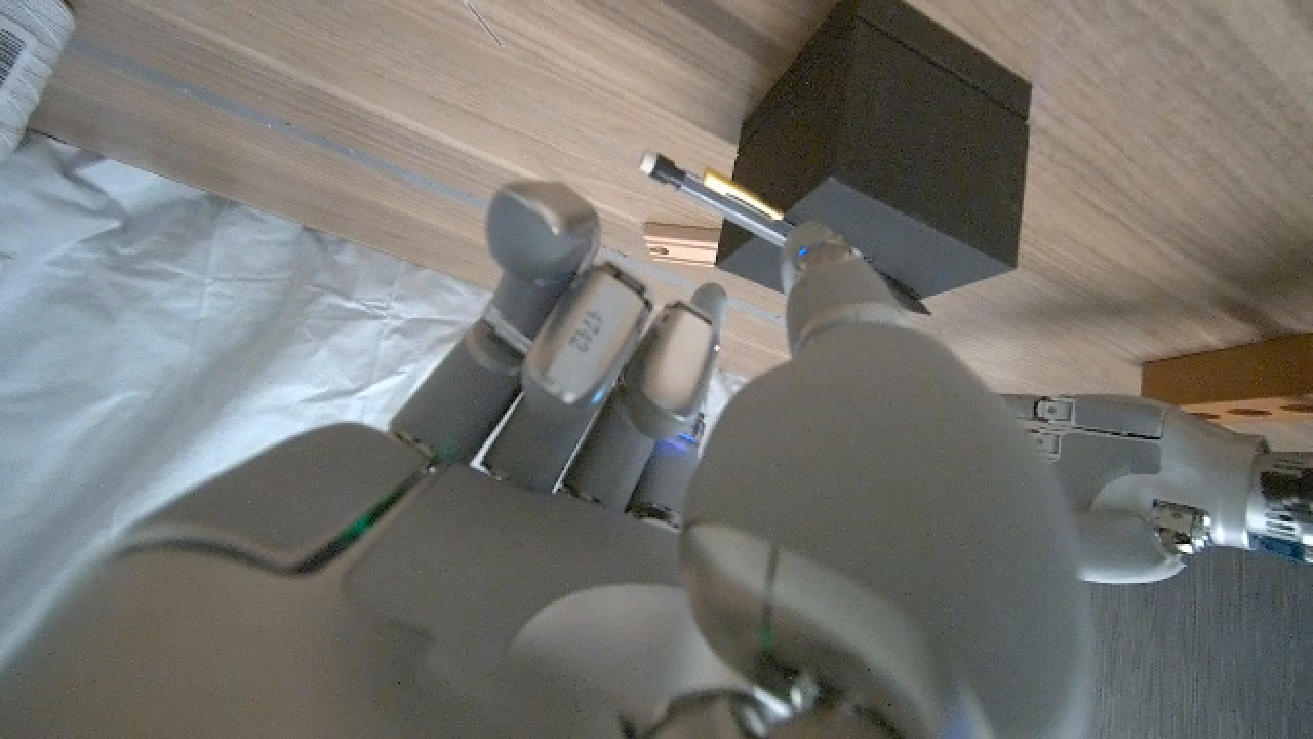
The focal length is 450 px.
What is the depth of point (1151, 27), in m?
0.157
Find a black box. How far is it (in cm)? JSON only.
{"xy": [887, 132], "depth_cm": 16.0}
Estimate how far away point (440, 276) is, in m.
0.619
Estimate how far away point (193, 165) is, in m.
0.475
